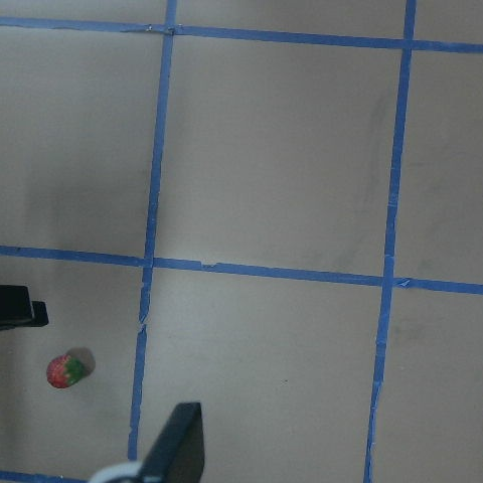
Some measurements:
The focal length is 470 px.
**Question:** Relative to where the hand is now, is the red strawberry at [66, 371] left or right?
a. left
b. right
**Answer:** a

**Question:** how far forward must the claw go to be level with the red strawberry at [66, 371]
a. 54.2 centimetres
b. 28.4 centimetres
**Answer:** b

